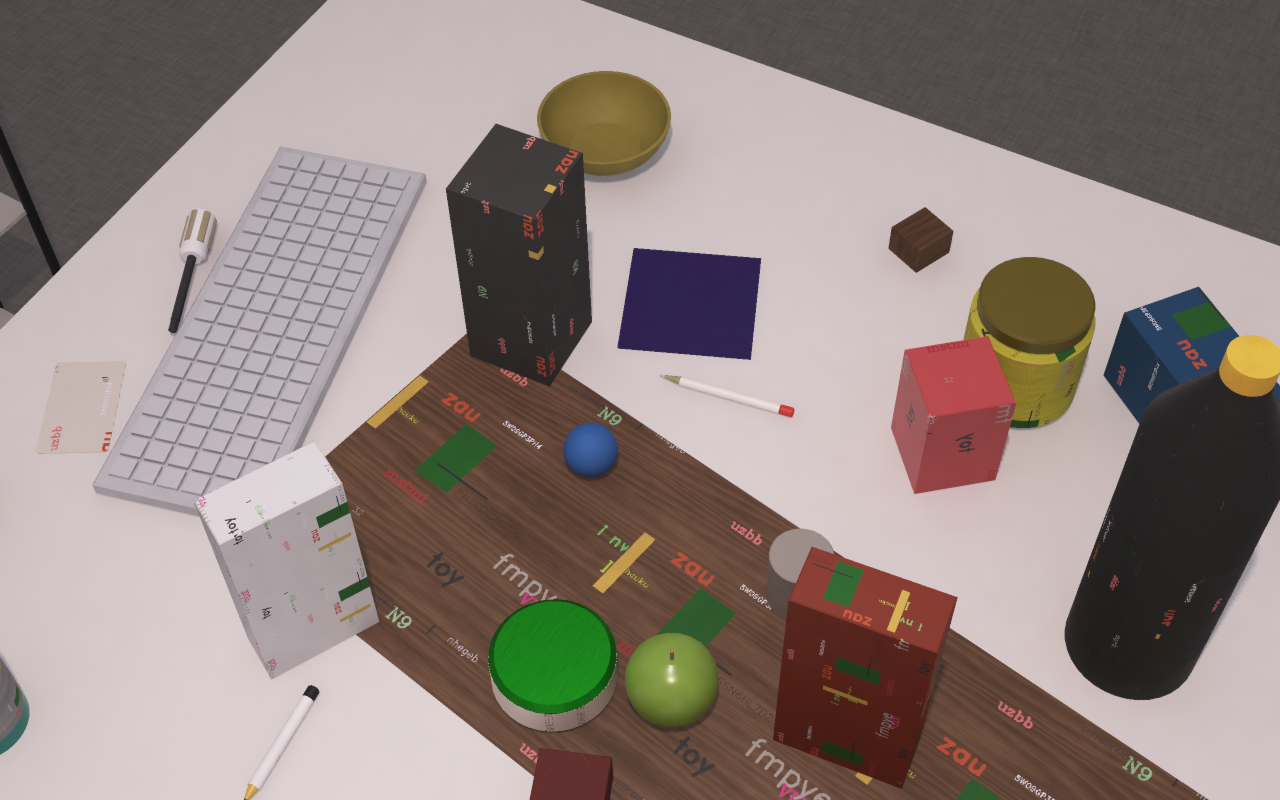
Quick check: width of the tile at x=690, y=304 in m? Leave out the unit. 0.10
